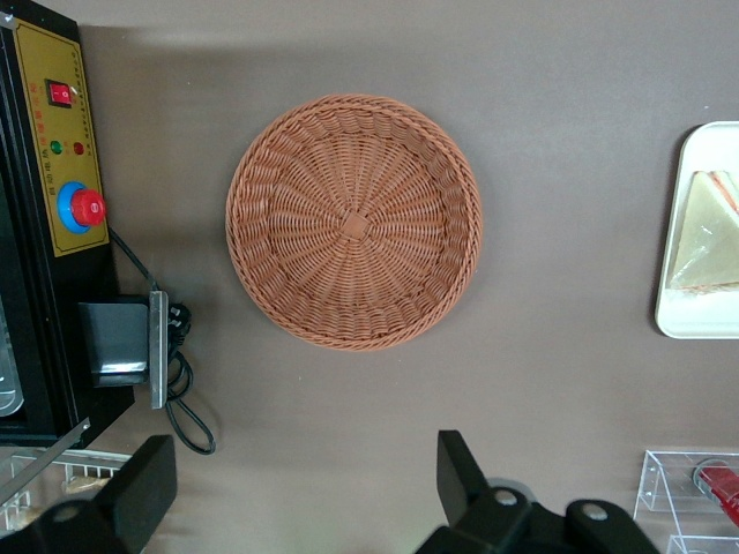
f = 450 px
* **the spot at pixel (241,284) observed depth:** 58.9 cm.
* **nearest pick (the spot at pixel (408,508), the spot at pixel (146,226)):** The spot at pixel (146,226).
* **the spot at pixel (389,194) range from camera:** 53.5 cm.
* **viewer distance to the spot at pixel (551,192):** 54.4 cm.
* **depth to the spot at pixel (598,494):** 65.1 cm.
